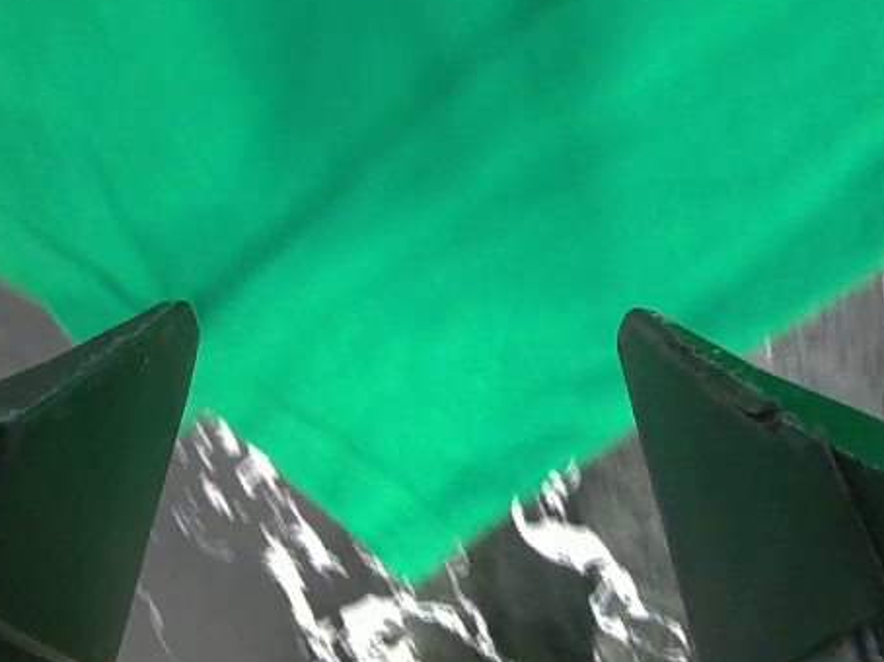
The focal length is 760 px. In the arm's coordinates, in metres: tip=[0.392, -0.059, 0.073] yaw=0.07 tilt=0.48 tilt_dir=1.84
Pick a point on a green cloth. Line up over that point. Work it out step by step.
Green cloth: at (421, 63)
Spot straight below the gripper: (432, 219)
Offset right in the image: about -0.003 m
Offset up in the image: about 0.041 m
Image right, in the arm's axes = (cos(yaw), sin(yaw)) = (cos(0.07), sin(0.07)) = (0.998, 0.070)
Image up, in the arm's axes = (-sin(yaw), cos(yaw)) = (-0.070, 0.998)
Move = offset right * image right + offset up * image up = -0.003 * (0.998, 0.070) + 0.041 * (-0.070, 0.998) = (-0.006, 0.041) m
Target = tip + move = (0.392, -0.059) + (-0.006, 0.041) = (0.386, -0.018) m
Length of the move = sqrt((-0.006)^2 + 0.041^2) = 0.041 m
Lined up already (within 0.02 m)? 0.041 >= 0.02, so no
